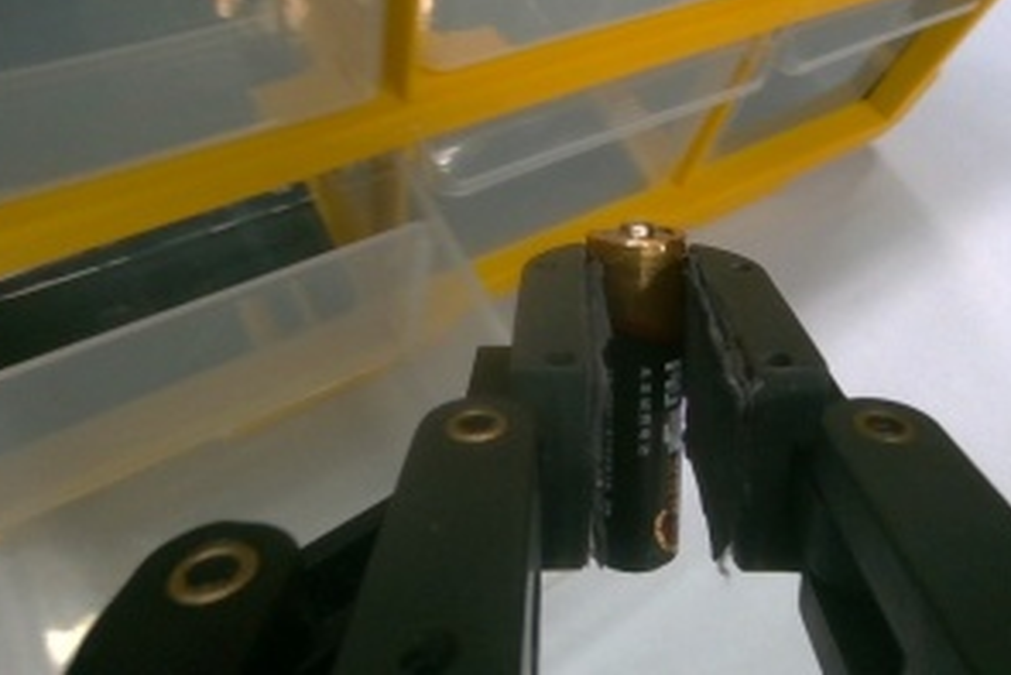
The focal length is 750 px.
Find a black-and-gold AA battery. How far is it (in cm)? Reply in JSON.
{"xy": [639, 251], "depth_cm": 8.9}
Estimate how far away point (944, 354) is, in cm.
31.4
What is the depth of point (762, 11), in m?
0.212
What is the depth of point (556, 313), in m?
0.079
